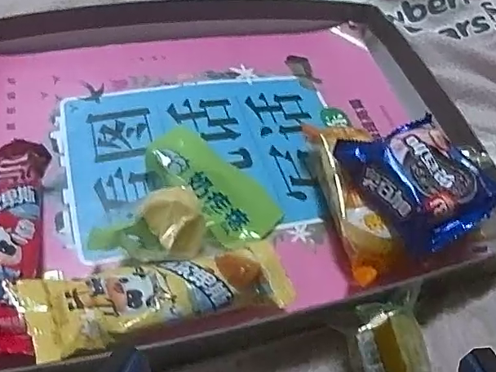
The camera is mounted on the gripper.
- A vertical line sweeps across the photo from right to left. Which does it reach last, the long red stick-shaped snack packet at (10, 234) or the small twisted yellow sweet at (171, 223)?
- the long red stick-shaped snack packet
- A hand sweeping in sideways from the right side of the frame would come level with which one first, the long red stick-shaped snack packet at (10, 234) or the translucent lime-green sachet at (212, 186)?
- the translucent lime-green sachet
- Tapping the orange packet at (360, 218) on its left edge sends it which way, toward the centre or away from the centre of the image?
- away from the centre
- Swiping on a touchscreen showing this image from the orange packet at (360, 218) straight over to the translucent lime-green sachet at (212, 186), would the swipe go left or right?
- left
